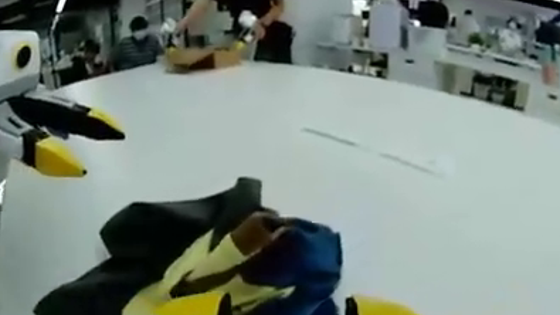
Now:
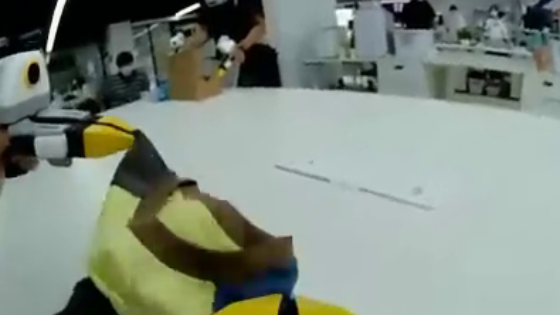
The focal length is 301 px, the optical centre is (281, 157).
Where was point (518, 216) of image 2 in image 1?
[518, 194]
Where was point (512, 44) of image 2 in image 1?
[522, 55]
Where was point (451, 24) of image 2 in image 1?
[464, 28]
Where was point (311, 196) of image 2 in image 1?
[338, 156]
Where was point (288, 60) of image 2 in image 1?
[303, 41]
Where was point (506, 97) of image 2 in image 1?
[510, 105]
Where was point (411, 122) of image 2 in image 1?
[424, 109]
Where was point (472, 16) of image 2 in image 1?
[485, 22]
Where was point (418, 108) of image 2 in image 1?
[432, 98]
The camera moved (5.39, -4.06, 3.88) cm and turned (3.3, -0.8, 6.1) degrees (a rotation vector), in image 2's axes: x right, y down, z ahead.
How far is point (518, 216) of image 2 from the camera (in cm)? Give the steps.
Same point in image 1: (518, 194)
Lens distortion: too large to triangulate
Depth: about 29.8 cm
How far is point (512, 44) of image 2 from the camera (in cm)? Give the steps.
Same point in image 1: (522, 55)
Lens distortion: too large to triangulate
Depth: about 393.9 cm
